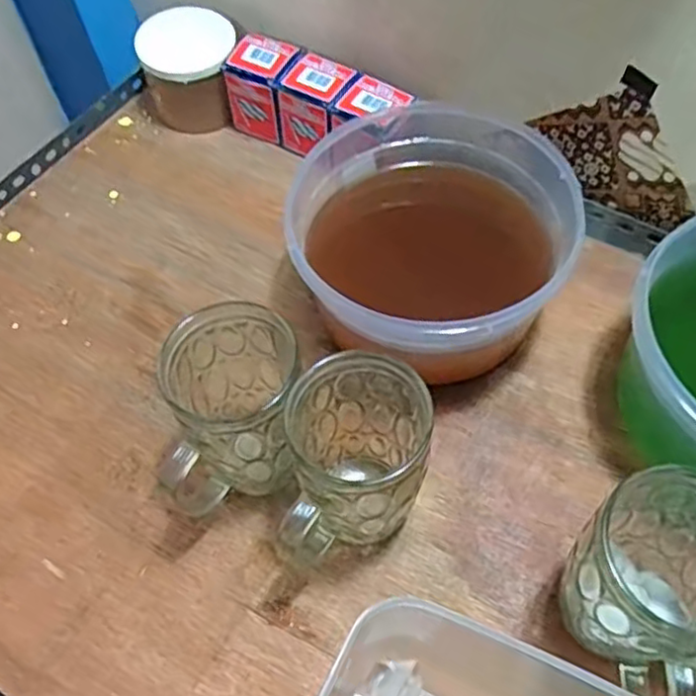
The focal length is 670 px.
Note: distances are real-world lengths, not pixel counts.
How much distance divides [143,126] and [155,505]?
15.07 inches

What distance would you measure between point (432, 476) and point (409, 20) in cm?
35.6

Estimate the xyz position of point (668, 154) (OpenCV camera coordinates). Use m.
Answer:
(0.230, -0.139, 0.484)

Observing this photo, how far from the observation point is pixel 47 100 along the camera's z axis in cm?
86.7

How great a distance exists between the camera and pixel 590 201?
548 millimetres

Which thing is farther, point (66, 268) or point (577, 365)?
point (66, 268)

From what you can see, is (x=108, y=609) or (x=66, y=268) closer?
(x=108, y=609)

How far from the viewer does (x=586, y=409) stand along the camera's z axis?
18.51 inches

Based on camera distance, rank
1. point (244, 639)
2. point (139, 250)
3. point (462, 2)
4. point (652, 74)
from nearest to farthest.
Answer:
point (244, 639)
point (652, 74)
point (462, 2)
point (139, 250)

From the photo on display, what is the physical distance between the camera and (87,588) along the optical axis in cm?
42.2

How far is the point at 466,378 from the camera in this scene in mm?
478

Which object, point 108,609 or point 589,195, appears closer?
point 108,609

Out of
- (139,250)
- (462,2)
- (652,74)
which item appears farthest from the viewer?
(139,250)

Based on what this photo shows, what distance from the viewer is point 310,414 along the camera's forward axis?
1.255 feet

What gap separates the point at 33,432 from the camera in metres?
0.482

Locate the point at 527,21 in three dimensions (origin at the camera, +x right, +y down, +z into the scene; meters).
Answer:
(0.129, -0.235, 0.486)

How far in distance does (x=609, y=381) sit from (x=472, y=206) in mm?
162

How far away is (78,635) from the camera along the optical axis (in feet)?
1.338

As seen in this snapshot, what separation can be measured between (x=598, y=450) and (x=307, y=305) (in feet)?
0.757

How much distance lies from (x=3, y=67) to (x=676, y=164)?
2.422 feet

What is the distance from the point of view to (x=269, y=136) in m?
0.607

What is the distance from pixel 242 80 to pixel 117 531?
1.254 feet

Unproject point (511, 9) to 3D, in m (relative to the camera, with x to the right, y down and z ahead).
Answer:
(0.118, -0.244, 0.485)
